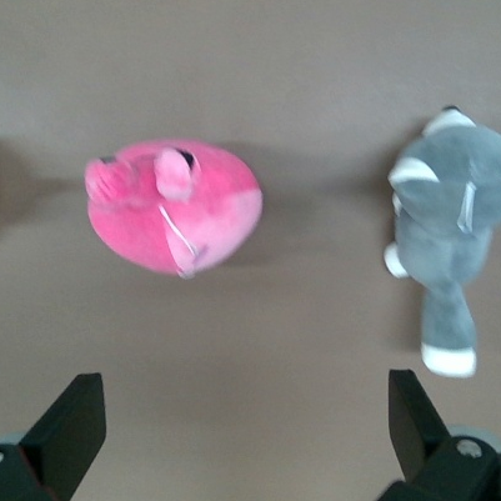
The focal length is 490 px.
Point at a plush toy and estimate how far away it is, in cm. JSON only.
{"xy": [174, 205], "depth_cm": 45.3}
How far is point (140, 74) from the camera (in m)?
0.601
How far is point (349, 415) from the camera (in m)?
0.622
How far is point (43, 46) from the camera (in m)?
0.611
